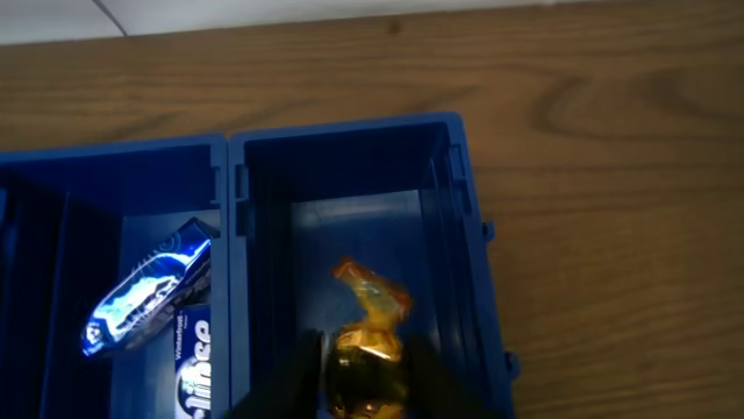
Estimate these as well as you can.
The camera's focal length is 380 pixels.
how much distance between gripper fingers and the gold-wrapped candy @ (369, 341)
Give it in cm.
1.5
